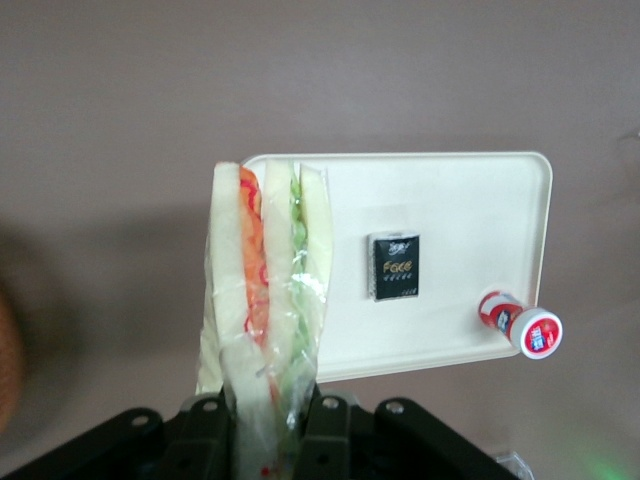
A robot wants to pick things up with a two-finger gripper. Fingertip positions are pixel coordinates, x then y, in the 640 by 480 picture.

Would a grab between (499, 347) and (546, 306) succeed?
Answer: Yes

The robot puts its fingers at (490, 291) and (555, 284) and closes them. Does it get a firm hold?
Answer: No

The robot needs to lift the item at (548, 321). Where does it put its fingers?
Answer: [[504, 351], [540, 297]]

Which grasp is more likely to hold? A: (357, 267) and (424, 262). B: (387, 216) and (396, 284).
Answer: A

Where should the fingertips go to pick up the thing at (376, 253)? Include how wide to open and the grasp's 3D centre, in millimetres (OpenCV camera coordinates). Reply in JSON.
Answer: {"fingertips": [[362, 269], [420, 263]], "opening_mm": 73, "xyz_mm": [81, 24, 455]}

